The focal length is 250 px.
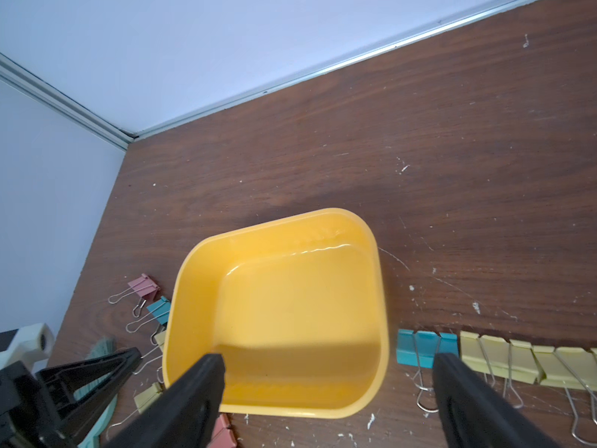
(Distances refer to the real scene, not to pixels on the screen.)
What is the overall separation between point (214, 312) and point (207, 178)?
23.8 cm

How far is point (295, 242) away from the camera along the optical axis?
316mm

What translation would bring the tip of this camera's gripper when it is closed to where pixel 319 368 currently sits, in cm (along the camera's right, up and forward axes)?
(1.5, -9.0, 16.8)

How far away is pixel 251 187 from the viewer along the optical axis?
16.38 inches

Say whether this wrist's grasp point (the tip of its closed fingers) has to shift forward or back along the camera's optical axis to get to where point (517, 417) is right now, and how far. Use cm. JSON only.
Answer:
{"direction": "back", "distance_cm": 3.3}

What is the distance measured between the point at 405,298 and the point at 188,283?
0.864 feet

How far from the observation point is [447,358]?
0.09 metres

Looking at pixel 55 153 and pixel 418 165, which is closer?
pixel 418 165

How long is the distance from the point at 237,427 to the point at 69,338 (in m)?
0.41

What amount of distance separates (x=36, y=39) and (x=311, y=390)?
69.3 cm

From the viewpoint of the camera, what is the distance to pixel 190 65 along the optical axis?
0.47 m

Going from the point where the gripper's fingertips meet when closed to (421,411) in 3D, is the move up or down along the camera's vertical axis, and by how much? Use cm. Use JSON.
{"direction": "down", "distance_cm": 10.2}

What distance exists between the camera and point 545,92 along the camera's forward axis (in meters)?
0.26

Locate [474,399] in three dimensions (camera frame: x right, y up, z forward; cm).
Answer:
(5.1, -4.8, 6.9)

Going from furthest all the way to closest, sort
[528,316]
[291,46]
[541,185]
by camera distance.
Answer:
1. [291,46]
2. [541,185]
3. [528,316]

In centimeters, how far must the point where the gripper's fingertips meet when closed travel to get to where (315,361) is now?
19.3

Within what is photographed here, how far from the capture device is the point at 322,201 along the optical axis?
0.34 meters

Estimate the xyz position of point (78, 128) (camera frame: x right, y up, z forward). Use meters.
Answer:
(-0.511, 0.207, 0.626)

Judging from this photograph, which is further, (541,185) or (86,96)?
(86,96)

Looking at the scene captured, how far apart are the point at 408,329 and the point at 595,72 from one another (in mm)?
319

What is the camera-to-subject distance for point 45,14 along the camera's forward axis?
0.43 metres

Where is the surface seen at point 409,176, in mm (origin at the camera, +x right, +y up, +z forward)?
(136, 53, 297)

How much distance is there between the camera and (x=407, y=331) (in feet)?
0.77

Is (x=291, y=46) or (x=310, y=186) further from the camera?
(x=291, y=46)

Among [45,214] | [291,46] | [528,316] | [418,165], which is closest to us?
[528,316]

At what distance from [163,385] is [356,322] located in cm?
28.1

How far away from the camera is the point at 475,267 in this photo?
233 millimetres
